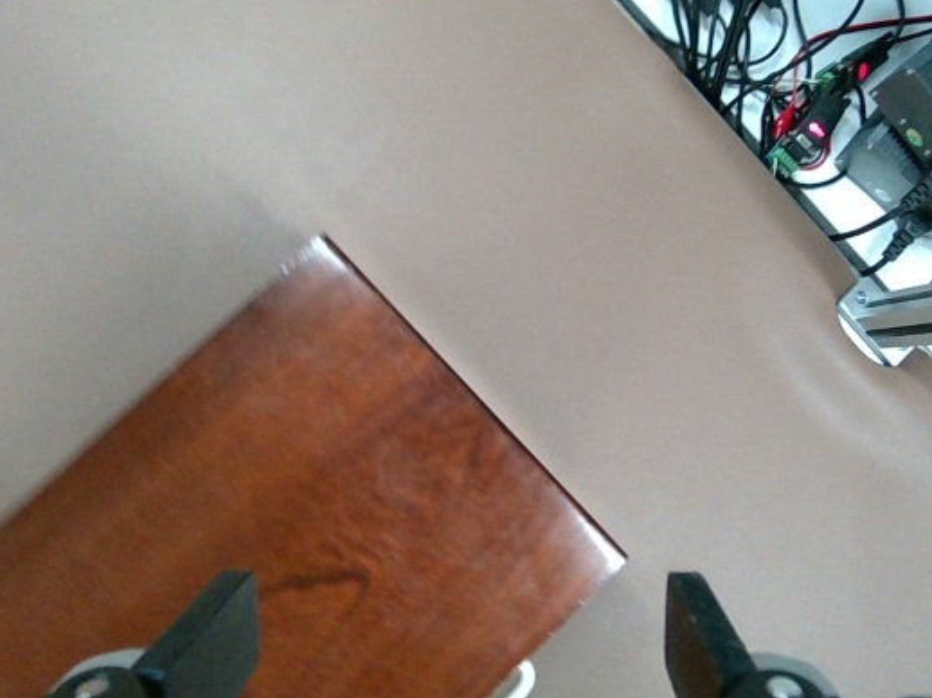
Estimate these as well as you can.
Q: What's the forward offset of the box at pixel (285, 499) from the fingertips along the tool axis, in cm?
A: 22 cm
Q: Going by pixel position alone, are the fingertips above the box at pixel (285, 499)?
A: No
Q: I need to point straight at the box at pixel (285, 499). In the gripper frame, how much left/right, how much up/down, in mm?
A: Left: 112 mm and down: 43 mm
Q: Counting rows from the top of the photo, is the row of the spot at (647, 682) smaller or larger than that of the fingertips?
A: Larger
